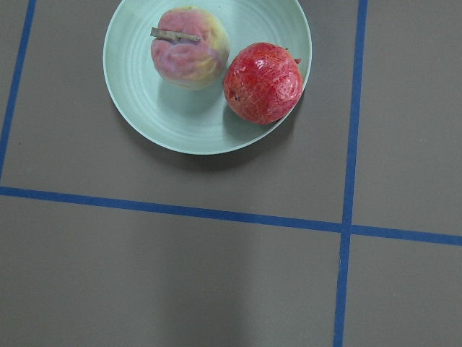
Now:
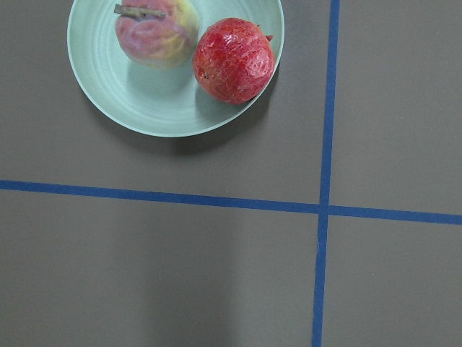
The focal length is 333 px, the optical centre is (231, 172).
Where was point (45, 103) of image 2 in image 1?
[79, 118]
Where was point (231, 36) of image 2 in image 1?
[263, 61]
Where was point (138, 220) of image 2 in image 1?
[165, 233]
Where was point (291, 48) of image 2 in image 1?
[317, 70]
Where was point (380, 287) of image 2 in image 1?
[400, 307]
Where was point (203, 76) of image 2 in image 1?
[234, 98]
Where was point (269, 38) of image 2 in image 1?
[297, 62]
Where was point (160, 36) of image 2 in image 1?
[194, 59]
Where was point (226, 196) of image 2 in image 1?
[250, 213]
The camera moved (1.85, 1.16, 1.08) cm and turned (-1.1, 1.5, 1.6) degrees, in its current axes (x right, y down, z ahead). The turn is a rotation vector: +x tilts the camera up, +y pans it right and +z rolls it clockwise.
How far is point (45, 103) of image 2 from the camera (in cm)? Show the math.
In image 1: (79, 118)
Lens distortion: small
Corrected for the turn = (79, 118) rotated by (1.1, -1.5, -1.6) degrees = (66, 115)
Disparity in x = 66 - 45 = 21 px
Pixels from centre = 66 - 231 = -165 px
Depth = (focal length * move right - pixels from centre * move ahead) / disparity = (333 * 1.85 - (-165) * 1.08) / 21 = (616.05 - (-178.2)) / 21 = 794.25 / 21 = 37.8 cm
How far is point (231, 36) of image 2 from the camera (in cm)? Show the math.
In image 1: (263, 61)
Lens distortion: small
Corrected for the turn = (263, 61) rotated by (1.1, -1.5, -1.6) degrees = (251, 53)
Disparity in x = 251 - 231 = 20 px
Pixels from centre = 251 - 231 = 20 px
Depth = (focal length * move right - pixels from centre * move ahead) / disparity = (333 * 1.85 - 20 * 1.08) / 20 = (616.05 - 21.6) / 20 = 594.45 / 20 = 29.7 cm
